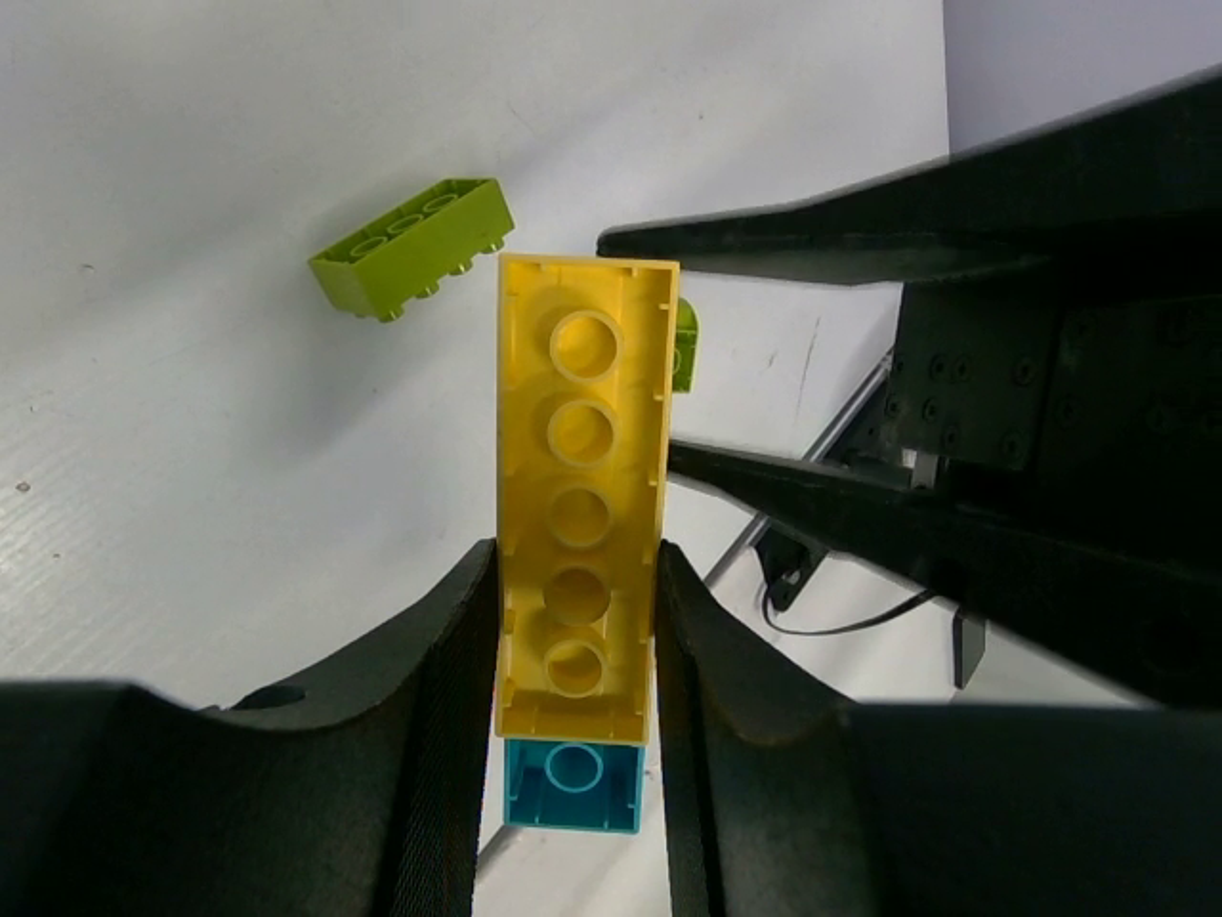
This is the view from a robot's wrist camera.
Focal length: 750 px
Which way along the image's horizontal axis does the lime green brick near (392, 262) need to go to meet the yellow brick near (587, 323)? Reply with left or right. -> Right
Would carrying the lime green brick near (392, 262) to the yellow brick near (587, 323) move it farther from the camera or closer to the camera? -> Closer
Estimate the width of the yellow brick near (587, 323): is it above 0.057 m? True or false? -> False
